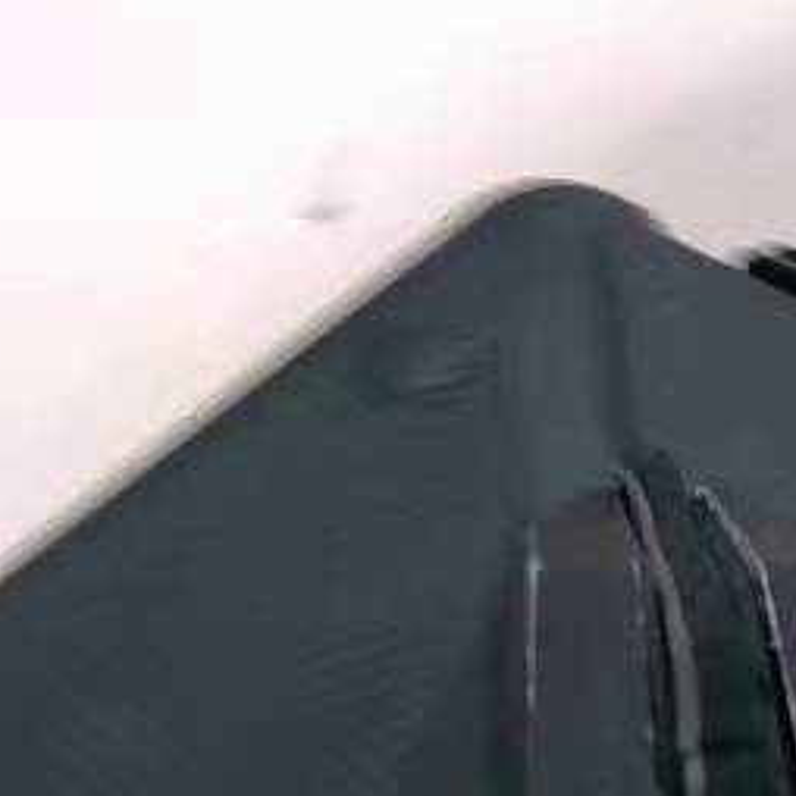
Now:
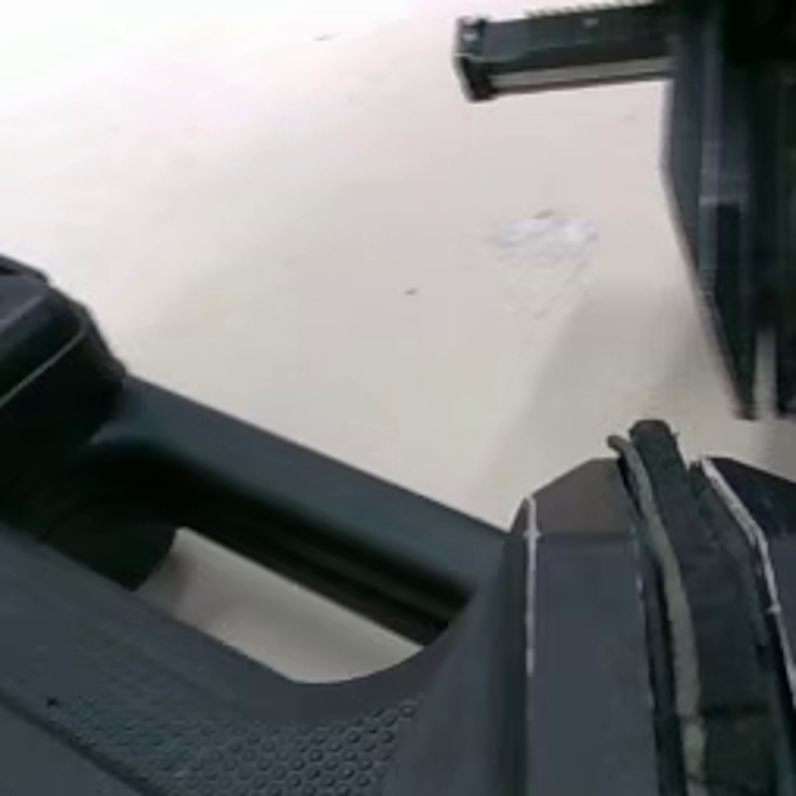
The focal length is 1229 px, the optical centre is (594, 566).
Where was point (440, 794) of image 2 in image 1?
on the gripper
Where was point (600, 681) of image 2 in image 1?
on the gripper
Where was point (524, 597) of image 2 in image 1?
on the gripper
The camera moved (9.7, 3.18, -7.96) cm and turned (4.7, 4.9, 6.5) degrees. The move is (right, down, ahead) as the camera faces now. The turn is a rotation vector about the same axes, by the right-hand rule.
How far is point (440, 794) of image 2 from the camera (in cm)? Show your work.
In image 1: it moves with the camera, so can't triangulate
Depth ≈ 6.3 cm
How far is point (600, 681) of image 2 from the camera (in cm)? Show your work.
In image 1: it moves with the camera, so can't triangulate
Depth ≈ 6.5 cm
